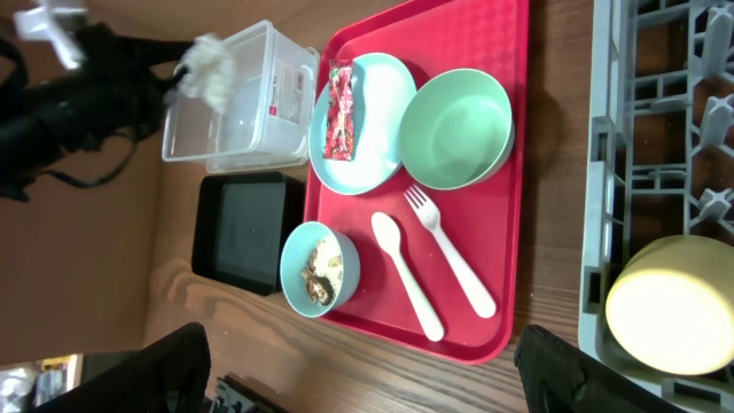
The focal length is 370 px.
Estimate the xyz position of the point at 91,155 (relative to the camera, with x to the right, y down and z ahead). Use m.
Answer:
(-0.617, -0.114, 0.835)

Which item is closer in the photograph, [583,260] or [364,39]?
[583,260]

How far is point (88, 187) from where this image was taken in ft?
2.719

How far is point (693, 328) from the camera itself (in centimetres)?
18.8

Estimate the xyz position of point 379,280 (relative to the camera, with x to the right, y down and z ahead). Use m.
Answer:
(0.019, 0.091, 0.451)

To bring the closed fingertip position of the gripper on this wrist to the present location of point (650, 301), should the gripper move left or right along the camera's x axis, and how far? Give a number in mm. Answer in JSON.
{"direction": "right", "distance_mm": 156}

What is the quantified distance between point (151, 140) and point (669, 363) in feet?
3.417

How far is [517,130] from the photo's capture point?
1.162 feet

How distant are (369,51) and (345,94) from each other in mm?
72

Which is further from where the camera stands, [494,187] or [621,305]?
[494,187]

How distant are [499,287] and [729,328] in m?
0.185

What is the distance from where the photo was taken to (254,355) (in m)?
0.602

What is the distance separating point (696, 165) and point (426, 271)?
247 millimetres

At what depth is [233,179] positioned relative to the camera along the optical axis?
0.673m

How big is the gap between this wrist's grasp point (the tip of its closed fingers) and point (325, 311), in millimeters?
363

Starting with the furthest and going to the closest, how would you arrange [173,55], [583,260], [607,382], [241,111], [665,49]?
1. [241,111]
2. [173,55]
3. [665,49]
4. [583,260]
5. [607,382]

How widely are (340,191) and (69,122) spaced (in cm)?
28.5

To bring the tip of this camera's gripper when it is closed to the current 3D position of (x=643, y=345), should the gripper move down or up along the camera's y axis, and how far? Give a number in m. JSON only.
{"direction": "down", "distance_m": 0.042}

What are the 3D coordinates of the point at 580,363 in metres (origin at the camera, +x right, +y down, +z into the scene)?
(0.042, 0.030, 0.071)

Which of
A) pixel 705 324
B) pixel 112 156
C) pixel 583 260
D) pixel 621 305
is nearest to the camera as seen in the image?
pixel 705 324

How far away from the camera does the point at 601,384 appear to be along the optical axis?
0.064 metres

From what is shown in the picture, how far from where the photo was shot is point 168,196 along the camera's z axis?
0.898 m

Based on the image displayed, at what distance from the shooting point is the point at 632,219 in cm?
29.1

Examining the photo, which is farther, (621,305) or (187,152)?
(187,152)

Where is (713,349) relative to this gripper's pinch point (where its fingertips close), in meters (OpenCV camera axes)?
(0.175, 0.037, 0.089)

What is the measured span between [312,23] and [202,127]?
0.313 meters

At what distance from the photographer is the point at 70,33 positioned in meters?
0.303
